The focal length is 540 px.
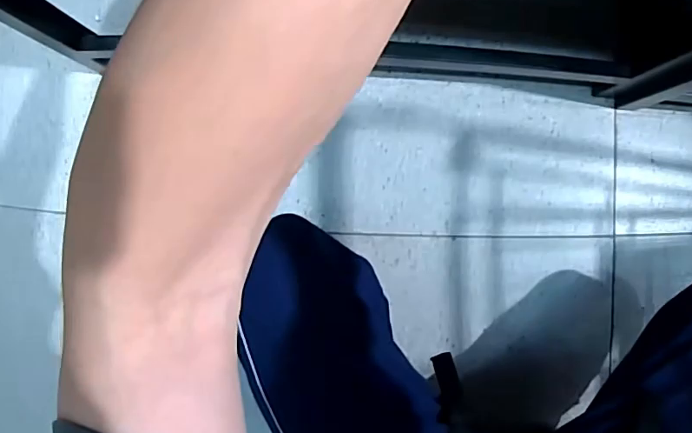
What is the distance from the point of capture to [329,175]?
73.6cm

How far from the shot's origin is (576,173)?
72.4cm

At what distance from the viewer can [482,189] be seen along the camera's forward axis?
0.729m

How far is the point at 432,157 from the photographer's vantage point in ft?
2.400

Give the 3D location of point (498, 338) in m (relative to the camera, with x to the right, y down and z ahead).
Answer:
(0.211, 0.179, 0.737)

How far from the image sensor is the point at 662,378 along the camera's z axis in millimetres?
477

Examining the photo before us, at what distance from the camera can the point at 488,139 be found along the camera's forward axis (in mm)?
726

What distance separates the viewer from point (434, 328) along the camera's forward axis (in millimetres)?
738

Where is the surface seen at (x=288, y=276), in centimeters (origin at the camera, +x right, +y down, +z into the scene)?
(-5.6, 5.6, 50.0)

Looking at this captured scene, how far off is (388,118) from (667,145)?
17.31 inches

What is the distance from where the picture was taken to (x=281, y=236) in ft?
1.677

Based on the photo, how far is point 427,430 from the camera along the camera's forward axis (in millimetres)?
478

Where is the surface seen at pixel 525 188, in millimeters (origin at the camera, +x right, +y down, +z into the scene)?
(256, -38, 730)
